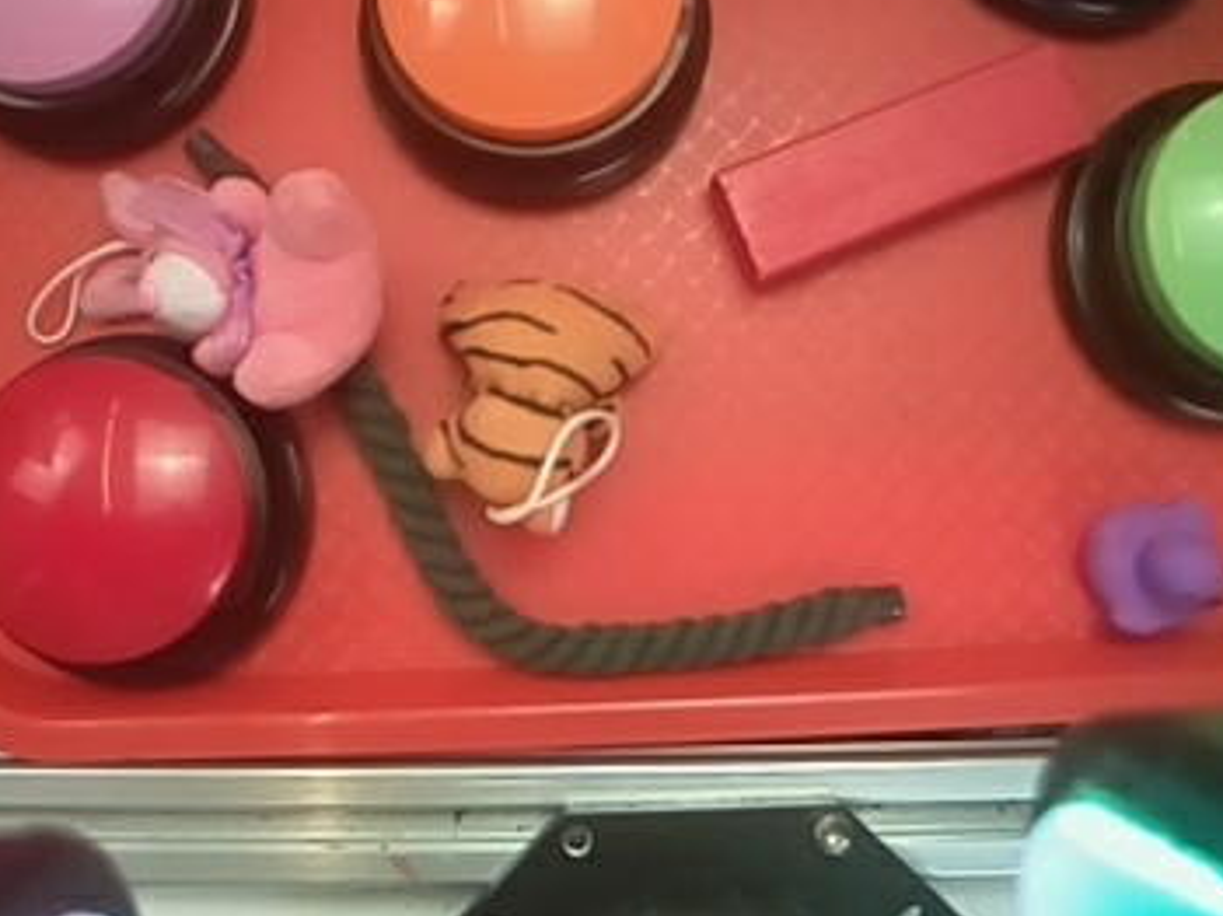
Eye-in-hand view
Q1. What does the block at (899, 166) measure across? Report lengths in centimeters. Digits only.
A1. 3.1

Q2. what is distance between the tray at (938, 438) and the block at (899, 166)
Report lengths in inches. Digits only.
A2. 2.7

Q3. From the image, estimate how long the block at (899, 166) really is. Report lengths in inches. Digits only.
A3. 3.7

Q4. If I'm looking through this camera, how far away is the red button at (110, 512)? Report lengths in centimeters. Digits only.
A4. 25.3

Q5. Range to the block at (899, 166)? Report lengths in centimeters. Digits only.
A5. 28.5

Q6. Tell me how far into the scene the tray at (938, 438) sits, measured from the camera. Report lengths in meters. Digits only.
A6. 0.294

